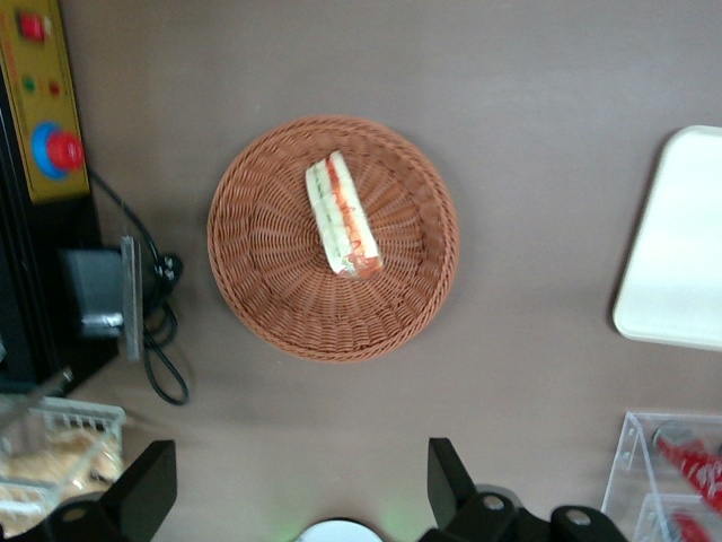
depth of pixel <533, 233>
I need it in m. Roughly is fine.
About 0.55 m
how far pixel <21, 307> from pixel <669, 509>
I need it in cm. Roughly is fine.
About 83 cm
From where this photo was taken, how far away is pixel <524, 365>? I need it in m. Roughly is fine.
About 0.60 m
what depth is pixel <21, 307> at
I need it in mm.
About 457 mm
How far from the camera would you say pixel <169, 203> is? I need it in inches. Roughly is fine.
About 22 in
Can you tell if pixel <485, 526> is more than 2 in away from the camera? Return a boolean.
True
